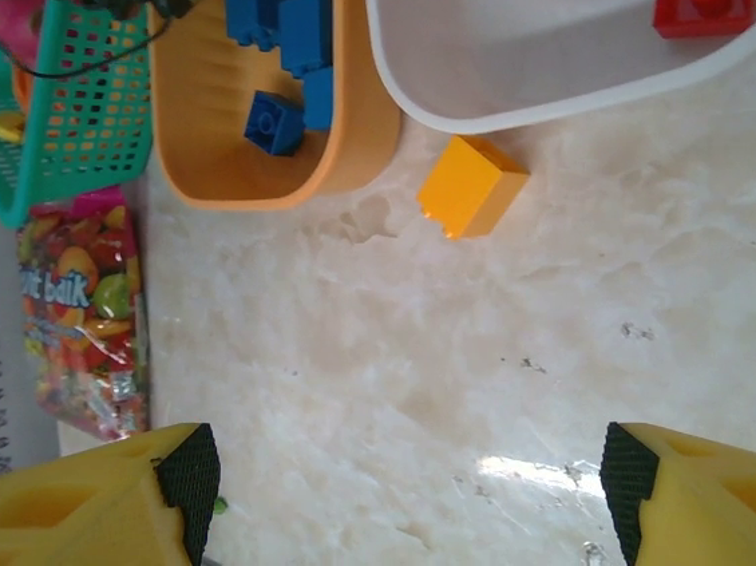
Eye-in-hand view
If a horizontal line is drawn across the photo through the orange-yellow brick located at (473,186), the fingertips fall below it.
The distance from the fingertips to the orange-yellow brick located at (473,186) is 165 millimetres.
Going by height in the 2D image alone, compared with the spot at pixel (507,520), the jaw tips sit higher.
